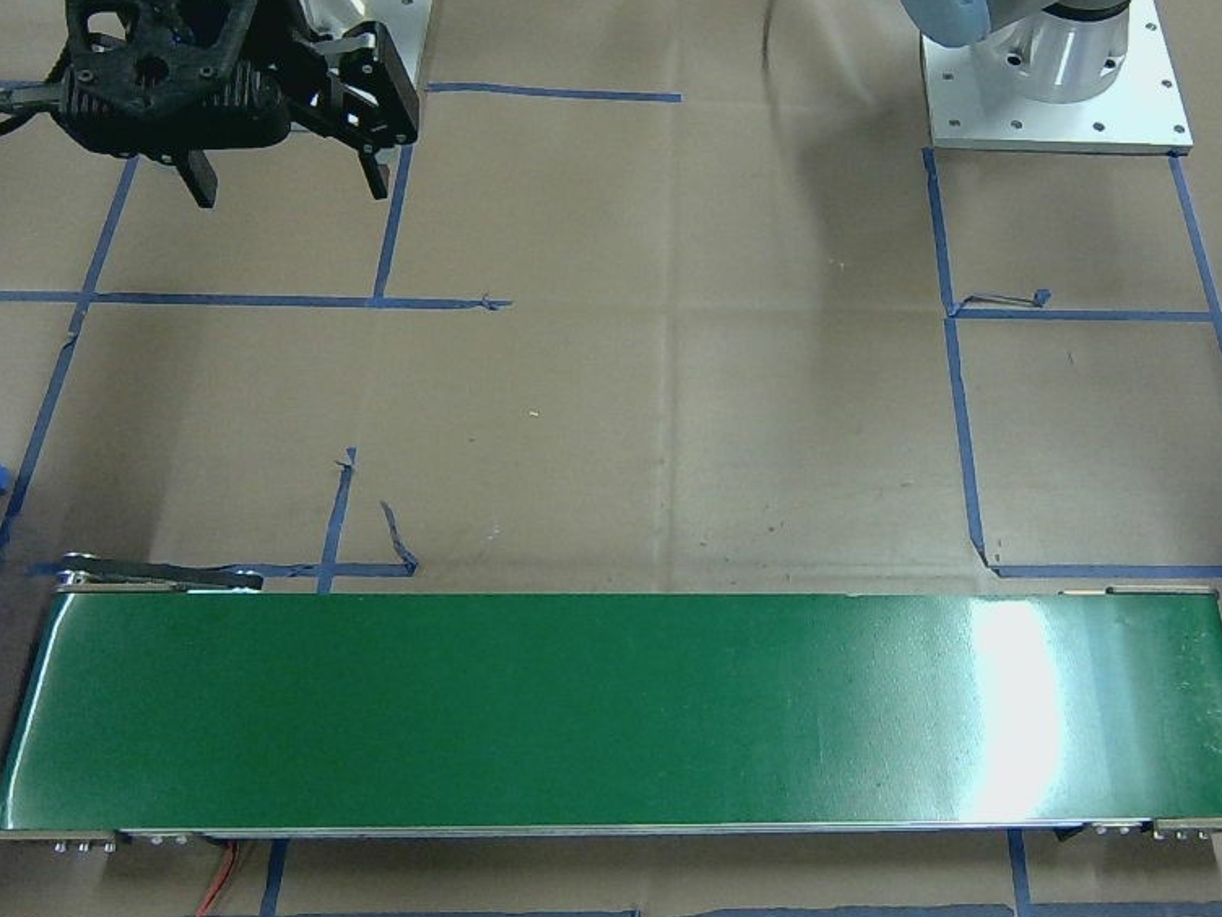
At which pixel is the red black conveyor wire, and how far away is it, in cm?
(229, 851), 73.2 cm
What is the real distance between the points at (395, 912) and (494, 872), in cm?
6.6
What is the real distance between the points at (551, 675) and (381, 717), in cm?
11.0
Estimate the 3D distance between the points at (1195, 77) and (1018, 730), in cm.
73.4
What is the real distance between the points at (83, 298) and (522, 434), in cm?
39.6
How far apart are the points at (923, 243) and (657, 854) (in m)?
0.564
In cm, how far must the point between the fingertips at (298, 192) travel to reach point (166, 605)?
31.2
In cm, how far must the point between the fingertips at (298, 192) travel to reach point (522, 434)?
32.4
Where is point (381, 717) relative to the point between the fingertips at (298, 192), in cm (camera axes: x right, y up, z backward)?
1.2, -31.7, -10.2
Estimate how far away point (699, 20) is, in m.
1.146
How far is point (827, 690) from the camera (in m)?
0.745
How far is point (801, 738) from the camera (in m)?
0.732
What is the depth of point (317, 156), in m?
1.039
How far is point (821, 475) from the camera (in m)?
0.901
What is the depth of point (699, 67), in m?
1.111
